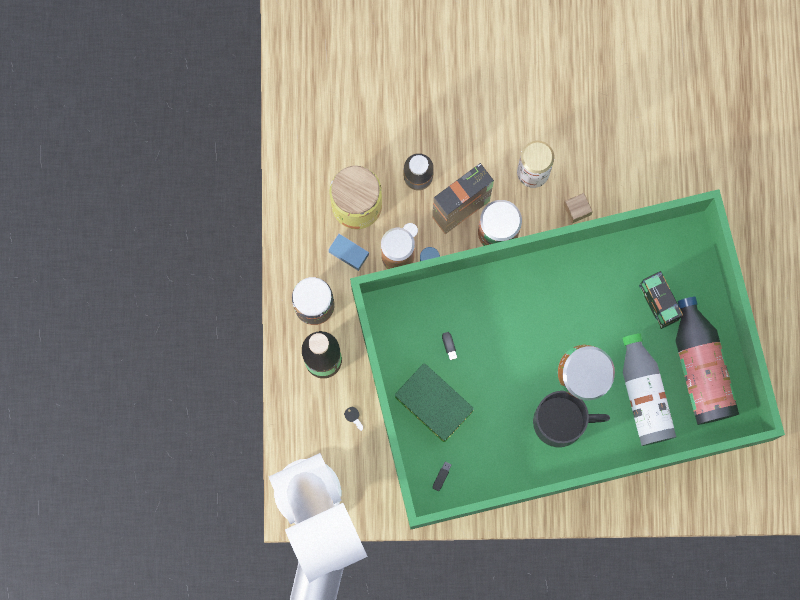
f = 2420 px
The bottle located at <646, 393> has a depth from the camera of 3.83 m.
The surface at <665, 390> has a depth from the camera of 3.89 m.
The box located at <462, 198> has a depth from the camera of 3.74 m.
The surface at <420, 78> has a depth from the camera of 3.96 m.
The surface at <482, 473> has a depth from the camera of 3.87 m.
